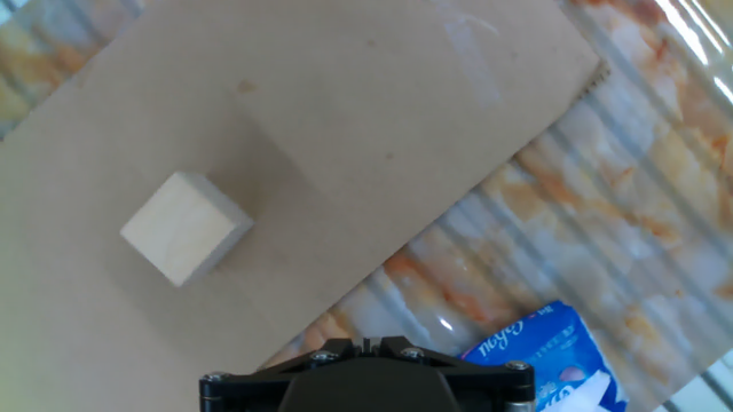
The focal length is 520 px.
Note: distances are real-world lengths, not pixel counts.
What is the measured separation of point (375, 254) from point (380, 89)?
0.452 feet

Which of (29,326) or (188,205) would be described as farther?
(29,326)

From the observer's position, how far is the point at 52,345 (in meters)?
0.441

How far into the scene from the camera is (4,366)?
442 mm

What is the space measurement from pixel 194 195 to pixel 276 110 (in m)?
0.106

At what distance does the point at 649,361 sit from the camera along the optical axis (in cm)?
43.4

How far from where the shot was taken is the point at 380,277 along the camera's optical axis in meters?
0.440

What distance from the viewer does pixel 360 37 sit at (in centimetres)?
43.0

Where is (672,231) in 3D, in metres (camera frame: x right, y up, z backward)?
(0.251, -0.015, -0.432)

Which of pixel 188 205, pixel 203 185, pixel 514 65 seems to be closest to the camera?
pixel 188 205

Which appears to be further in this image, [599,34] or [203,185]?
[599,34]

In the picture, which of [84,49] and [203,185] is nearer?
[203,185]

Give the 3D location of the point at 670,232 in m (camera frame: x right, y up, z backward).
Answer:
(0.249, -0.016, -0.432)

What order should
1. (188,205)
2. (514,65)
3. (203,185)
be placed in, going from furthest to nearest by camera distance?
1. (514,65)
2. (203,185)
3. (188,205)

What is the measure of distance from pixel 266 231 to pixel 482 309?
19.4 centimetres

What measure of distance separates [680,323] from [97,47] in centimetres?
54.4

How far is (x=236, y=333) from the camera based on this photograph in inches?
17.27

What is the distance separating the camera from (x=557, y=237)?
1.430 feet

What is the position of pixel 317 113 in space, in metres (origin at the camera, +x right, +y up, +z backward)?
(-0.044, 0.083, -0.432)

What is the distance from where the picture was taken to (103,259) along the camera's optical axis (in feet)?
1.439

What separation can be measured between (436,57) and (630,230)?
0.216 metres

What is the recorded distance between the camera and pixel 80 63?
44.4 cm

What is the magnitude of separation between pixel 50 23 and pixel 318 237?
296 mm
